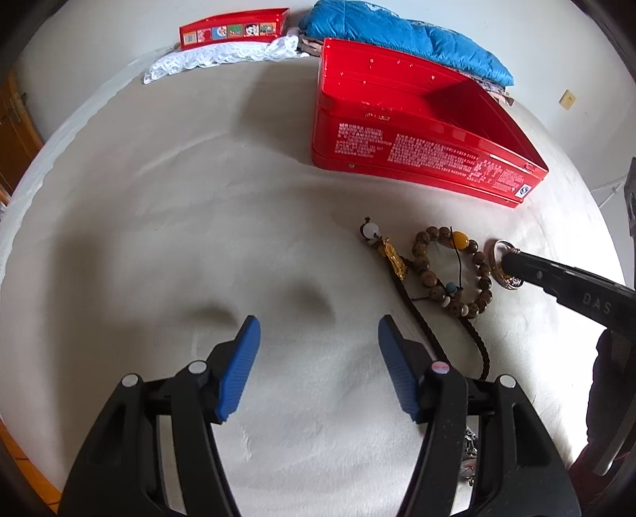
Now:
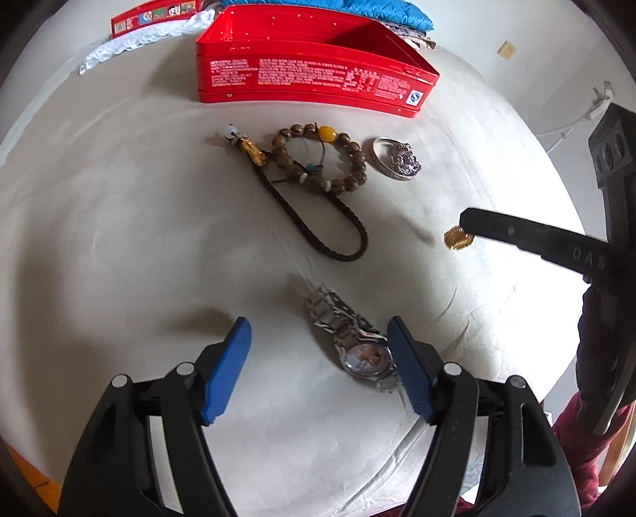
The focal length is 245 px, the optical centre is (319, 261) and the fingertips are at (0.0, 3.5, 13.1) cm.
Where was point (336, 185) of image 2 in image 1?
[472, 311]
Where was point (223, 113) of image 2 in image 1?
[346, 190]
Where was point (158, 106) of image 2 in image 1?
[258, 158]
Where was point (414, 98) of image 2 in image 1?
[523, 191]
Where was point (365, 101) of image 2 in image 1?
[483, 191]
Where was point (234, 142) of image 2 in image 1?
[372, 242]
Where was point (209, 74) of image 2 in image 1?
[334, 138]
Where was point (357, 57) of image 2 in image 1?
[490, 149]
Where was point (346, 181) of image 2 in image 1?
[478, 303]
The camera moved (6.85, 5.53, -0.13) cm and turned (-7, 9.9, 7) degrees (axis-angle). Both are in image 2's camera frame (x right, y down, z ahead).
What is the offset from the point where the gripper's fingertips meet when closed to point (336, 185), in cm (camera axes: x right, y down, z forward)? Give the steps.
Match in image 1: (472, 311)
Lens distortion: too large to triangulate
Estimated depth ~ 16.0 cm
Right of the camera ~ 1.2 cm
Down from the camera ~ -5.1 cm
From the fingertips = (right, down, depth) - fingertips = (1.2, -5.1, 16.0) - (0.0, 3.5, 13.1) = (1.2, -8.6, 2.9) cm
Between the fingers? no
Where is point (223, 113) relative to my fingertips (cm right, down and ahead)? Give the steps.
Match in image 1: (346, 190)
Lens distortion: too large to triangulate
Estimated depth ~ 17.9 cm
Right of the camera ~ -8.7 cm
Down from the camera ~ -13.3 cm
From the fingertips = (right, down, depth) - fingertips = (-8.7, -13.3, 17.9) - (0.0, 3.5, 13.1) = (-8.7, -16.8, 4.8) cm
Between the fingers? no
